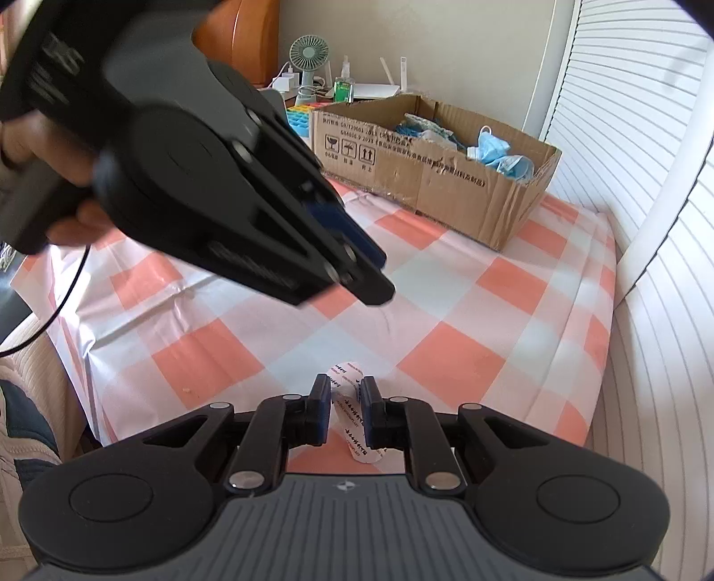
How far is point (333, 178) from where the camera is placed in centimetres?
36.9

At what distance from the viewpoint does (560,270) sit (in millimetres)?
283

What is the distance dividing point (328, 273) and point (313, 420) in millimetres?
48

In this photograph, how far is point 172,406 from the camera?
17.1 cm

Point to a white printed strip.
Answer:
(352, 410)

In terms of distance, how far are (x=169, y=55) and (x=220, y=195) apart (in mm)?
66

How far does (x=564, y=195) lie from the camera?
61.0 centimetres

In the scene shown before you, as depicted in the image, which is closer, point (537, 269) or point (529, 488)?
point (529, 488)

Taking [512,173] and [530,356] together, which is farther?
[512,173]

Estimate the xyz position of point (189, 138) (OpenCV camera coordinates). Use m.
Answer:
(-0.045, -0.048, 0.080)

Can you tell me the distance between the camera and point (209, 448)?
0.232 ft

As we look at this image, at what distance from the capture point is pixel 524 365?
20.5 centimetres

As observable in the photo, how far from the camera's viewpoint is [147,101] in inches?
2.65

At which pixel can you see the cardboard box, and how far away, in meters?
(446, 178), 0.281 meters

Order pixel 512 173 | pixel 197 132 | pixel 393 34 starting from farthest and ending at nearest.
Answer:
1. pixel 393 34
2. pixel 512 173
3. pixel 197 132

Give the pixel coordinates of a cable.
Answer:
(71,287)

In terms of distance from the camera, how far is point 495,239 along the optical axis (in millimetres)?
283

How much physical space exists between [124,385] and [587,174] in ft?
2.533

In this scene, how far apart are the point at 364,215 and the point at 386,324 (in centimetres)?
13.6

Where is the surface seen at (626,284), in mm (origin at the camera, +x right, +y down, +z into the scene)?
(334, -26, 290)
